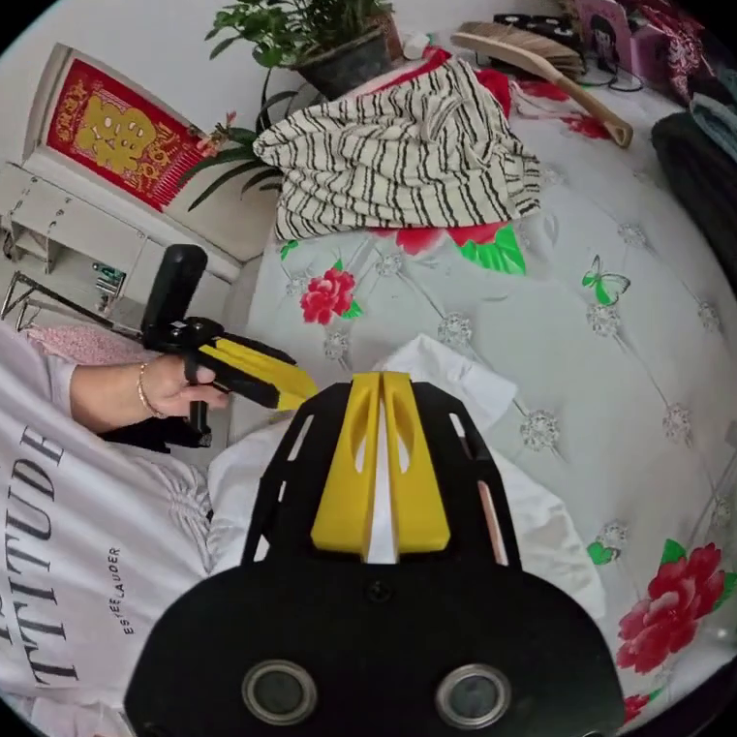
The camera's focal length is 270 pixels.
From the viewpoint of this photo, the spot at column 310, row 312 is thirty centimetres away.
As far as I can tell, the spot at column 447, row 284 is twenty-three centimetres from the camera.
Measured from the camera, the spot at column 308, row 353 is twenty-nine centimetres away.
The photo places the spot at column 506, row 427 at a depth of nineteen centimetres.
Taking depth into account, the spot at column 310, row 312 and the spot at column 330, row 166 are eighteen centimetres apart.
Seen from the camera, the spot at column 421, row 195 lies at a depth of twenty-four centimetres.
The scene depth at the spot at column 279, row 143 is twenty-eight centimetres.
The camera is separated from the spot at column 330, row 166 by twenty-eight centimetres.
